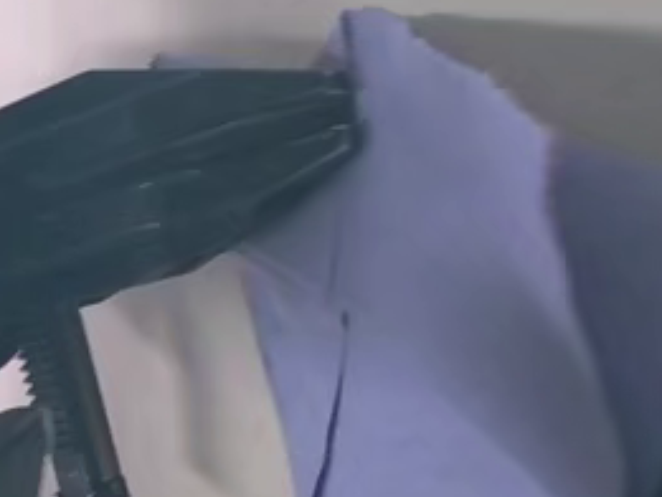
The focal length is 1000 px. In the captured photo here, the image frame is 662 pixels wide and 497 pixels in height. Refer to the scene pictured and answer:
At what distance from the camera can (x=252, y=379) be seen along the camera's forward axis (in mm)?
187

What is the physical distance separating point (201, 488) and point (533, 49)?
0.437 ft

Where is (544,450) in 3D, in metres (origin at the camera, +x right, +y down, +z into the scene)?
(0.022, 0.021, 0.102)

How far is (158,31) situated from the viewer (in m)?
0.217

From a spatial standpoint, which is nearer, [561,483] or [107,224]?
[561,483]

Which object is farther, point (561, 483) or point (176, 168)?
point (176, 168)

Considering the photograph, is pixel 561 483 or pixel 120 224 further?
pixel 120 224

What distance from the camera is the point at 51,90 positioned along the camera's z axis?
0.152 m

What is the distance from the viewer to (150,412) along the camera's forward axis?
0.237 metres

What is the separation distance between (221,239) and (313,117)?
0.073ft

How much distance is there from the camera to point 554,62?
115 mm

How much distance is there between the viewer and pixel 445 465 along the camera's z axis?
0.407 ft

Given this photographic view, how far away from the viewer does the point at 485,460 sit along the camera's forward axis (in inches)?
4.53

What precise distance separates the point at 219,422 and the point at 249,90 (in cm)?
8.6

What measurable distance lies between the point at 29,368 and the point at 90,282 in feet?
0.137

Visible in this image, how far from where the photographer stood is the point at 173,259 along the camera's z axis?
0.149 m

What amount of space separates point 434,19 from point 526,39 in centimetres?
1.8

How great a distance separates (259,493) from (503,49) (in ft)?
0.339

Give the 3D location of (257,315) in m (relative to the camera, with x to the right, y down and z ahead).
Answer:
(-0.013, 0.012, 0.171)

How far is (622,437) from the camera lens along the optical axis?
91mm

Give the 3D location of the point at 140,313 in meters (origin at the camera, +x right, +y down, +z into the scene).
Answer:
(-0.046, 0.016, 0.235)
